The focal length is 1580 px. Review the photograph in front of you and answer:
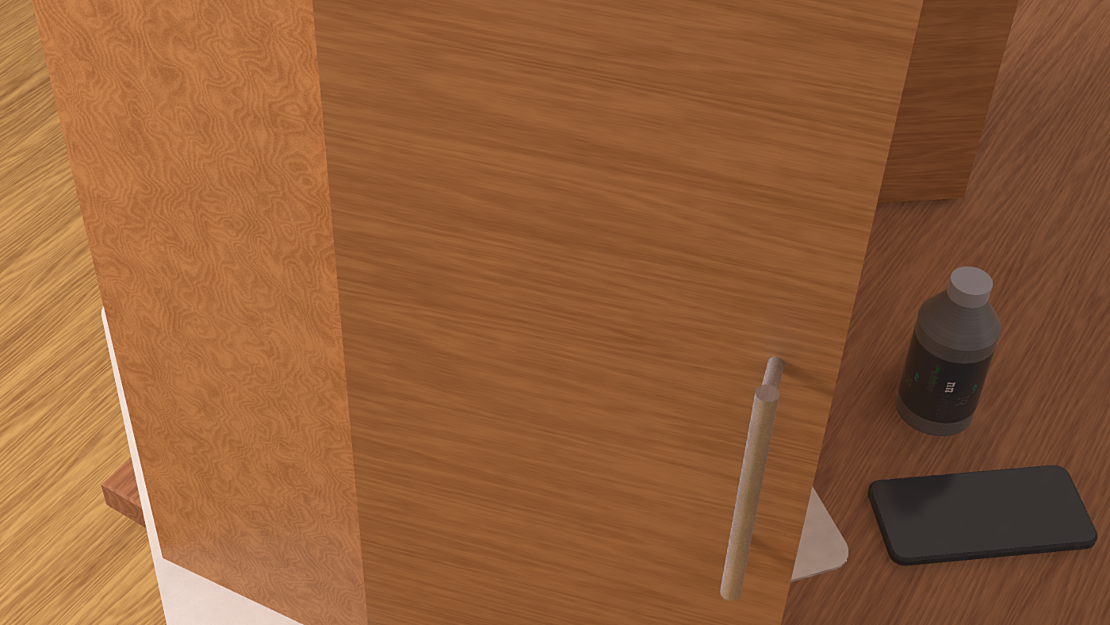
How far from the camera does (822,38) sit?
0.620m

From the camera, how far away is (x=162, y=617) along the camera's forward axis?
6.753ft

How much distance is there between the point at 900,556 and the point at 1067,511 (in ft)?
0.447

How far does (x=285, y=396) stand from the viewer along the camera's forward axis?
2.954 feet

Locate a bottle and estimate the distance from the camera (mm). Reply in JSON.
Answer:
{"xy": [949, 355], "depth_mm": 1150}

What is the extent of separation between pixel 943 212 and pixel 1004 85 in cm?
21.3

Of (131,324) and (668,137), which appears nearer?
(668,137)

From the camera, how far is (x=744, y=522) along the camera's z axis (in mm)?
776

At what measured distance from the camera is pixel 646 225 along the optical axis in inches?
28.00

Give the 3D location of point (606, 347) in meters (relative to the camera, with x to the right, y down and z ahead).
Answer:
(0.025, 0.017, 0.772)

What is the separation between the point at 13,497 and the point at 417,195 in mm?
1635

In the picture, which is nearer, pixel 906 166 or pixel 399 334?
pixel 399 334

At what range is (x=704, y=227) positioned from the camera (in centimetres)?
70.2

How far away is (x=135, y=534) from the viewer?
2.152 meters

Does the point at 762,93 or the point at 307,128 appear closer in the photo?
the point at 762,93

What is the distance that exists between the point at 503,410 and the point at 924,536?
434 mm

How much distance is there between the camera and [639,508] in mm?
848

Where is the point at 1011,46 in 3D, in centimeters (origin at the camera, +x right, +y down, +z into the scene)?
(45.7, -26.7, 158.5)
